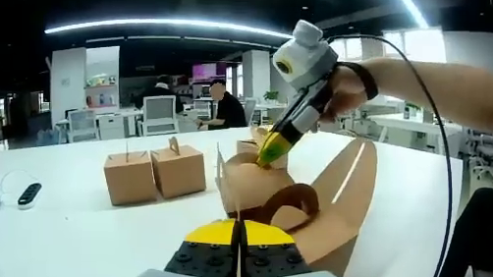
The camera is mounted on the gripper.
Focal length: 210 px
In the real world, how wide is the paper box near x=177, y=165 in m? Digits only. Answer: 0.101
